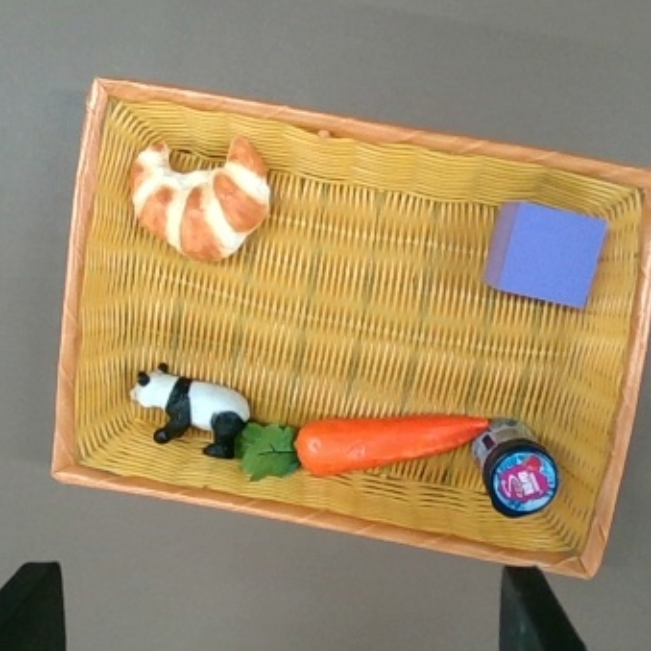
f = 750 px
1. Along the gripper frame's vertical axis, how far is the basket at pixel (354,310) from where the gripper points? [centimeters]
up: 4.1
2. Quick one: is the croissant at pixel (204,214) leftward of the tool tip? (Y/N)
Y.
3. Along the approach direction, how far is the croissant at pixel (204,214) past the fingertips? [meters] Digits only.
0.366
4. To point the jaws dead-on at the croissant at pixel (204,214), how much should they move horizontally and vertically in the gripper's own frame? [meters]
left: 0.077 / up: 0.111
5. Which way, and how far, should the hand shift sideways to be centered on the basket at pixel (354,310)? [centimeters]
right: 2.9
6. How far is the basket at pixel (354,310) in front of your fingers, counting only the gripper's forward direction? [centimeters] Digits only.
40.9
